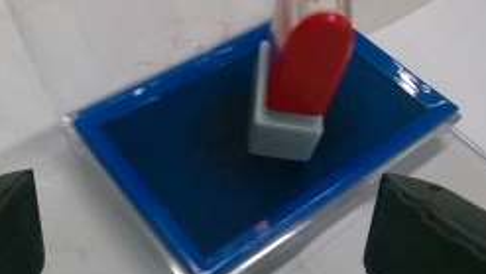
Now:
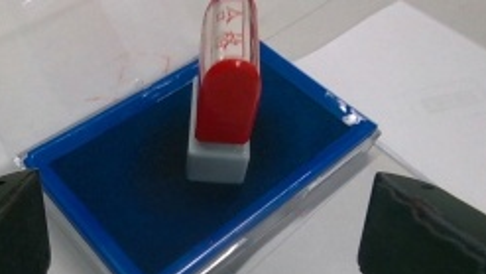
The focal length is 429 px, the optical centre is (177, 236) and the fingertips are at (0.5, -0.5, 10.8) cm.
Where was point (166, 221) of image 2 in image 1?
[224, 196]
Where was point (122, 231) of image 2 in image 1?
[178, 203]
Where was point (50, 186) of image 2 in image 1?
[100, 149]
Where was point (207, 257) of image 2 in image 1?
[267, 237]
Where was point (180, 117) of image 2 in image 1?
[241, 86]
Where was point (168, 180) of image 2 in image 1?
[227, 152]
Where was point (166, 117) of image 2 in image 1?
[226, 85]
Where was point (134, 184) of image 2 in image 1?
[191, 154]
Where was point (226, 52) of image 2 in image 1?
[318, 6]
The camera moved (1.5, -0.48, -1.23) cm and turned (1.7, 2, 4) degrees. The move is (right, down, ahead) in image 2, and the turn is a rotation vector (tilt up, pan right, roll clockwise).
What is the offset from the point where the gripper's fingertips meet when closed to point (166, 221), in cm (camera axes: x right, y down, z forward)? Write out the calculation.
Match in image 1: (224, 196)
Lens distortion: small
Corrected for the turn = (224, 196) rotated by (-1.7, -2, -4) degrees = (206, 206)
Shift in x = 206 - 166 = 40 px
Pixels from centre = 206 - 177 = 29 px
Depth = (focal length * move right - pixels from centre * move ahead) / shift = (429 * 1.5 - 29 * (-1.23)) / 40 = (643.5 - (-35.67)) / 40 = 679.17 / 40 = 17.0 cm
Right of the camera = (x - centre x) * depth / focal length = (166 - 177) * 17.0 / 429 = -0.4 cm
Down from the camera = (y - centre y) * depth / focal length = (221 - 236) * 17.0 / 429 = -0.6 cm
From the fingertips = (right, down, depth) - fingertips = (-0.4, -0.6, 17.0) - (0.5, -0.5, 10.8) = (-0.9, -0.1, 6.2) cm
Between the fingers? no
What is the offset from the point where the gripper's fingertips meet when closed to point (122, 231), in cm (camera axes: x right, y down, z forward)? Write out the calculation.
Match in image 1: (178, 203)
Lens distortion: small
Corrected for the turn = (178, 203) rotated by (-1.7, -2, -4) degrees = (161, 216)
Shift in x = 161 - 122 = 39 px
Pixels from centre = 161 - 177 = -16 px
Depth = (focal length * move right - pixels from centre * move ahead) / shift = (429 * 1.5 - (-16) * (-1.23)) / 39 = (643.5 - 19.68) / 39 = 623.82 / 39 = 16.0 cm
Right of the camera = (x - centre x) * depth / focal length = (122 - 177) * 16.0 / 429 = -2.1 cm
Down from the camera = (y - centre y) * depth / focal length = (231 - 236) * 16.0 / 429 = -0.2 cm
From the fingertips = (right, down, depth) - fingertips = (-2.1, -0.2, 16.0) - (0.5, -0.5, 10.8) = (-2.6, 0.3, 5.2) cm
Between the fingers? no
